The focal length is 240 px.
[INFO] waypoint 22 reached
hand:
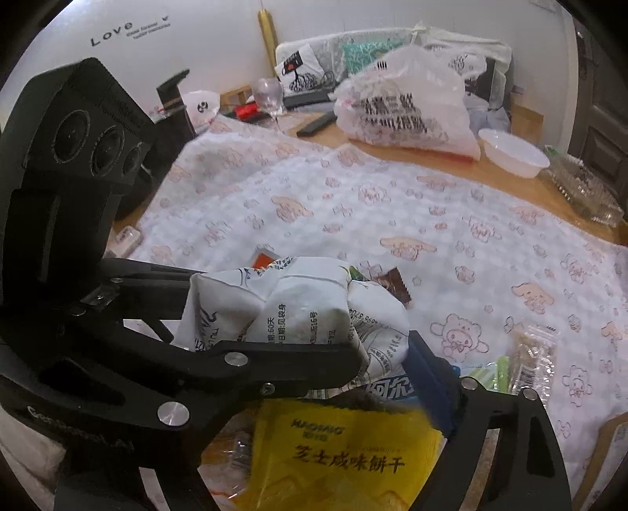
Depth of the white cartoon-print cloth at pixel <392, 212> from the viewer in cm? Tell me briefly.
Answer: Depth: 24.0 centimetres.
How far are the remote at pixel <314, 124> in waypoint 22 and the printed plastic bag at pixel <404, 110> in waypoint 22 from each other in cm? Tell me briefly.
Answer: About 26.3 centimetres.
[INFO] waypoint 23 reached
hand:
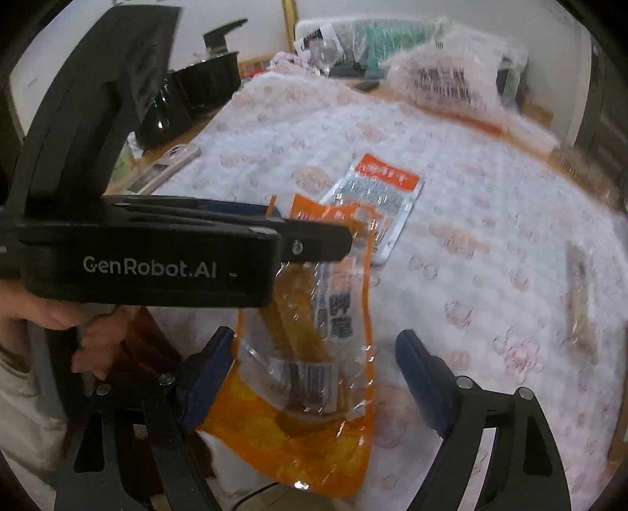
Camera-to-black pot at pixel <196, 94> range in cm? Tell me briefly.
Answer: Depth: 36.4 centimetres.
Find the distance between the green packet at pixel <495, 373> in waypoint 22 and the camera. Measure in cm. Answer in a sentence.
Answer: The depth is 11.2 centimetres.
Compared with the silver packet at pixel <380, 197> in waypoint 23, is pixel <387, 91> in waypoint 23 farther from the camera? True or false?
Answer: True
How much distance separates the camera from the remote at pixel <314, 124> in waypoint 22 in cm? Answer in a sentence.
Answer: I'd say 46.8 centimetres.
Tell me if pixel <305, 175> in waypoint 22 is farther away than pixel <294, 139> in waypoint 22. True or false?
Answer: False
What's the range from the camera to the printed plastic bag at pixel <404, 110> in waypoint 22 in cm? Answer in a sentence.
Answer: It's about 25.9 centimetres away.
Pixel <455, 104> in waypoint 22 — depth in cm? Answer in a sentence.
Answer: The depth is 25.4 centimetres.
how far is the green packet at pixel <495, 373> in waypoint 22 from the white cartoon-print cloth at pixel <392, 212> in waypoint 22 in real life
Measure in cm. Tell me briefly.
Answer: 18.3 centimetres
